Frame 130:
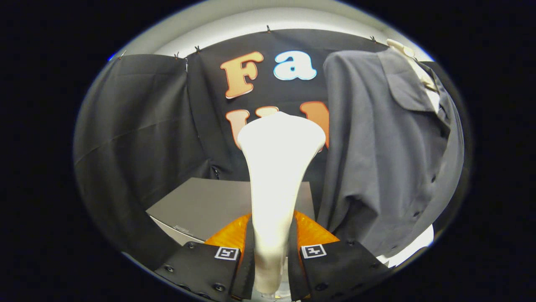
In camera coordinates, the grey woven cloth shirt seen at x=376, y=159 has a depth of 13.7cm.
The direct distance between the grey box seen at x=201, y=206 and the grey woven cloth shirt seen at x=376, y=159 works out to 47.3cm.
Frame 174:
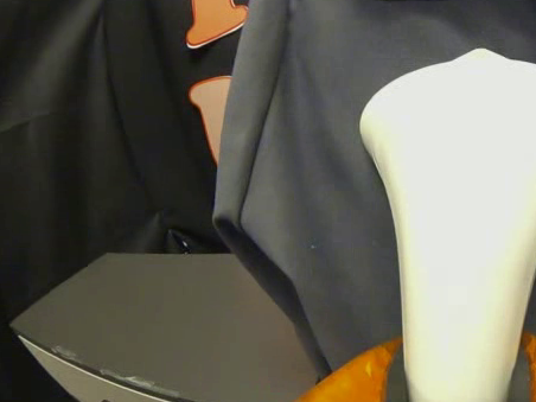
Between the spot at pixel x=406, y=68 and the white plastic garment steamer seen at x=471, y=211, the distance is 11.0cm.
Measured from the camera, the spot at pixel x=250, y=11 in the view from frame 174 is 21.2cm away.
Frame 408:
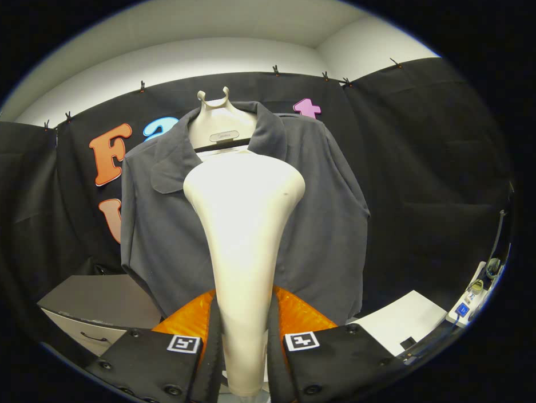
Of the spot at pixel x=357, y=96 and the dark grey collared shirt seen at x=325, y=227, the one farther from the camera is the spot at pixel x=357, y=96.
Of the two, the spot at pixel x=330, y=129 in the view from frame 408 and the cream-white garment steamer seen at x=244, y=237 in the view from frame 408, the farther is the spot at pixel x=330, y=129 in the view from frame 408.
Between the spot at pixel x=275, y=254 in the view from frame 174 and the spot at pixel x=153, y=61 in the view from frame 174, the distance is 109.5cm.
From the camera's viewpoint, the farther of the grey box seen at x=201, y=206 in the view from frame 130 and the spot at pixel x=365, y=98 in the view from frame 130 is the grey box seen at x=201, y=206 in the view from frame 130.
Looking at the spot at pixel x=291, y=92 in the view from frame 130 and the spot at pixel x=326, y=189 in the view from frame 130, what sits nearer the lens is the spot at pixel x=326, y=189 in the view from frame 130.
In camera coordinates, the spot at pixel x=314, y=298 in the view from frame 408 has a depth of 33.0cm.
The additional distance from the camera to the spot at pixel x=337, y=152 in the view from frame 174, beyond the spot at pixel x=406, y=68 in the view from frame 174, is 2.8cm.
